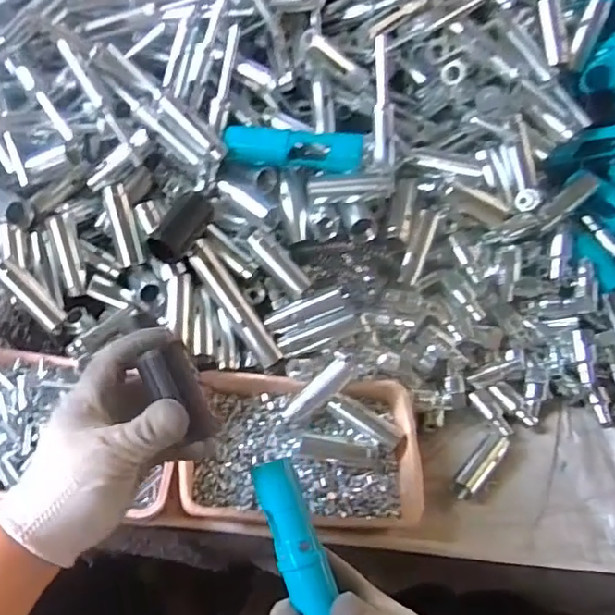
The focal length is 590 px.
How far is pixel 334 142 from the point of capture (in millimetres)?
561

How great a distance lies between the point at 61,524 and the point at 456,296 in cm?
42.3

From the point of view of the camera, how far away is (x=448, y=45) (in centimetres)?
61.9

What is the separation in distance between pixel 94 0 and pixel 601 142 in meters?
0.50

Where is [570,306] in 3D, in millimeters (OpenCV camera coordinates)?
(255, 9, 645)

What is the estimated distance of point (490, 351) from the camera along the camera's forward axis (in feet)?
2.08

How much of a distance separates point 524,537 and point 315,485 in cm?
19.4

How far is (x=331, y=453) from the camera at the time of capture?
50.9cm

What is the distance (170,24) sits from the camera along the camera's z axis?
1.846ft

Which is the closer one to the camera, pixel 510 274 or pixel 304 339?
pixel 304 339

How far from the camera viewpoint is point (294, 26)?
0.59m

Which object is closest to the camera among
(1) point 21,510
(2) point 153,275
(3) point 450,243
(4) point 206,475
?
(1) point 21,510

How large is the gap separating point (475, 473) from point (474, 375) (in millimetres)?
111

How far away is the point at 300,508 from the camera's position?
357mm

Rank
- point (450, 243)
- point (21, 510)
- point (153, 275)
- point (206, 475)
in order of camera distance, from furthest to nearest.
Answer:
point (450, 243) → point (153, 275) → point (206, 475) → point (21, 510)

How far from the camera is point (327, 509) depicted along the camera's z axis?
49.1cm

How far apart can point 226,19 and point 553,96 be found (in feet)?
1.03

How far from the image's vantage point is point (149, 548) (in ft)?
1.54

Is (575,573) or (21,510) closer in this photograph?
(21,510)

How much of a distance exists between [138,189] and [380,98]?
234 mm

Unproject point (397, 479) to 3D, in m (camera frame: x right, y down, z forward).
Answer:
(0.078, 0.157, 0.523)

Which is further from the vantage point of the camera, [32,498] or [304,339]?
[304,339]

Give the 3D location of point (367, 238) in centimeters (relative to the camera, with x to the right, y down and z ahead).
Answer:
(4.8, -5.4, 54.9)
